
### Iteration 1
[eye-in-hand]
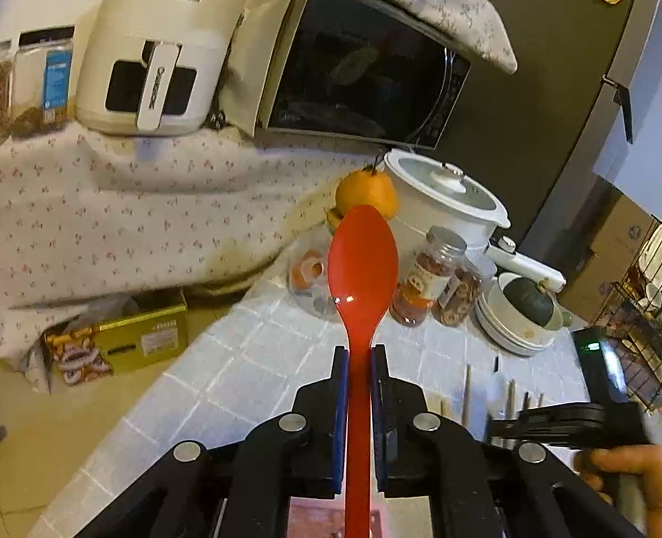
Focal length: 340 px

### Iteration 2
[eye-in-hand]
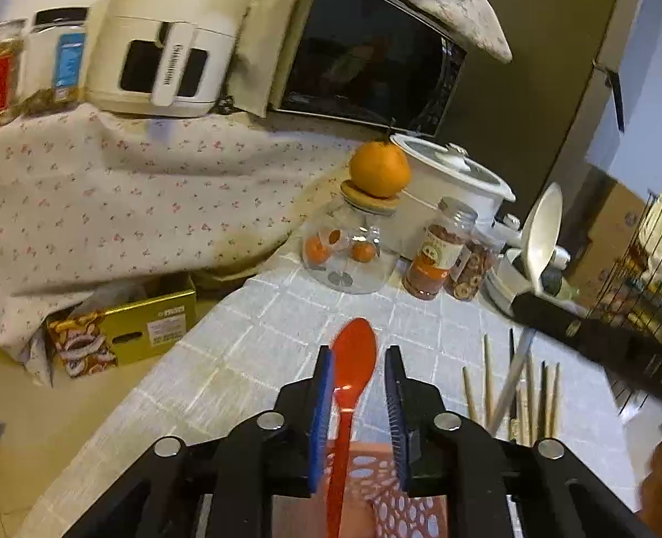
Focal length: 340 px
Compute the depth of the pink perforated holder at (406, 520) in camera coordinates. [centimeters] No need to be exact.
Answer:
About 17 cm from the camera.
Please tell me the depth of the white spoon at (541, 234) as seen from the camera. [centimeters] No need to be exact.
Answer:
Its depth is about 16 cm.
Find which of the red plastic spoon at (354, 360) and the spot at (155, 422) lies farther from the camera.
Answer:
It's the spot at (155, 422).
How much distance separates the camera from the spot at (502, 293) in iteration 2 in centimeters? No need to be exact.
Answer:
It's roughly 51 cm from the lens.
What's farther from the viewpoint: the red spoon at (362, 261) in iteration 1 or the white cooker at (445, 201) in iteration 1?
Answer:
The white cooker.
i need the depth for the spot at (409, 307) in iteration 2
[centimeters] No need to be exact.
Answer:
47 cm, roughly.
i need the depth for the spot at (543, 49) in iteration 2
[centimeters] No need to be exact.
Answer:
62 cm.
